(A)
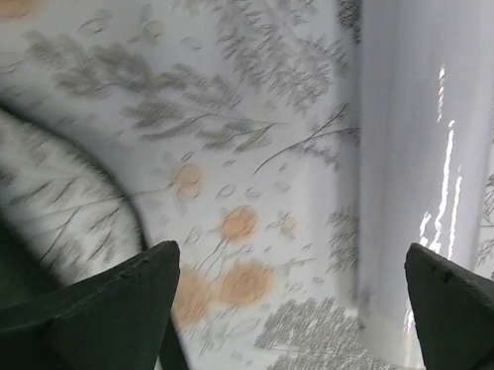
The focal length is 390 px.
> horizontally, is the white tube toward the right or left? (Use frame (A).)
Right
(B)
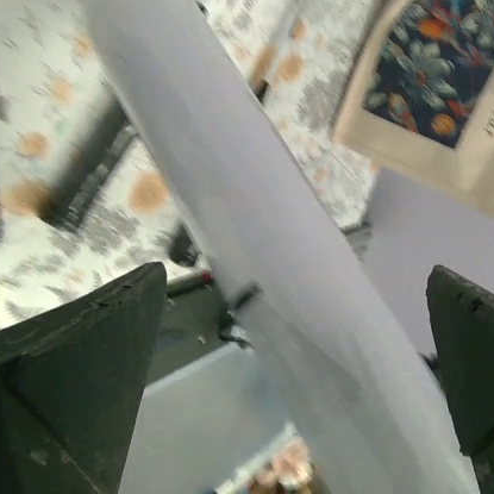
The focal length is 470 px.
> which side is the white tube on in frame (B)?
Right
